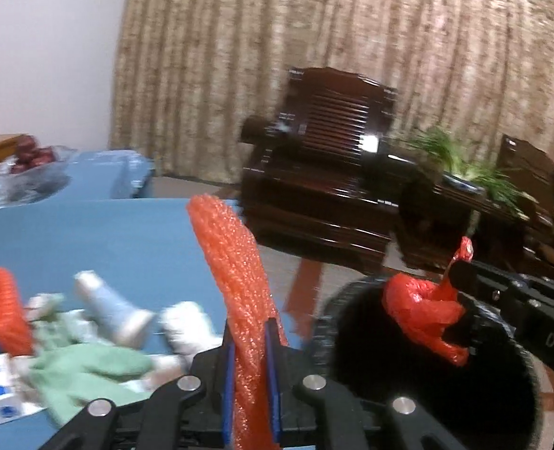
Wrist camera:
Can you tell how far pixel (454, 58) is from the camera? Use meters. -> 1.50 meters
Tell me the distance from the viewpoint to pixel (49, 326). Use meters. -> 0.21 meters
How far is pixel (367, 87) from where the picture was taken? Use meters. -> 1.66 meters
